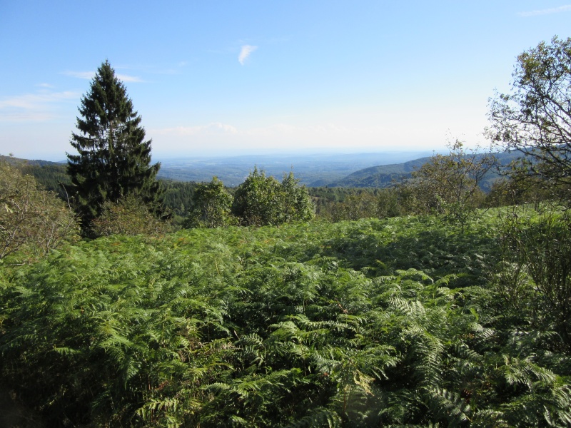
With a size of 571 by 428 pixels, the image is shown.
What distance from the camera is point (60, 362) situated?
14.9ft

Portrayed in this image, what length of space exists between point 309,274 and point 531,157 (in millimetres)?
10535

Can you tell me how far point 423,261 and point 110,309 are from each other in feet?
22.0

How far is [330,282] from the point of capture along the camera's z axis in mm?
5688

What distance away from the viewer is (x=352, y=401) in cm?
319

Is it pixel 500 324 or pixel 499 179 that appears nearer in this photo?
pixel 500 324

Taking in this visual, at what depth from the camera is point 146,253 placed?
9078mm

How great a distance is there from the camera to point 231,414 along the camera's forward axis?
133 inches

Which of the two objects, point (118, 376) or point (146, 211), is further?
point (146, 211)

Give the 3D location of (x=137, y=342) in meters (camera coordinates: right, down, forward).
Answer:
(-1.85, 1.61, 3.95)

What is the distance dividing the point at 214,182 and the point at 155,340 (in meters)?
25.3

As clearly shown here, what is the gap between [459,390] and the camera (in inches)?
127

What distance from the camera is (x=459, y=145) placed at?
2002 centimetres

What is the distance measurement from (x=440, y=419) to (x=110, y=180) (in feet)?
113

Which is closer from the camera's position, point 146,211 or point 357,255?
point 357,255

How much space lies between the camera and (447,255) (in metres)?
7.72

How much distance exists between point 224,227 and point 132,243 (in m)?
7.56

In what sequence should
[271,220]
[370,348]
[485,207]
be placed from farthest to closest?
1. [271,220]
2. [485,207]
3. [370,348]

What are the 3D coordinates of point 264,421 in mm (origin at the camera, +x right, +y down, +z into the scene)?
(-216, 2134, 3250)

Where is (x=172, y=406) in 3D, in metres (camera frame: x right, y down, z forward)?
(-1.27, 2.17, 3.56)

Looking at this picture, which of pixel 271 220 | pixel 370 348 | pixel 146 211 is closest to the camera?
pixel 370 348

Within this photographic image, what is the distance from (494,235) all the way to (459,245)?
103cm

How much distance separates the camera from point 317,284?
17.6ft
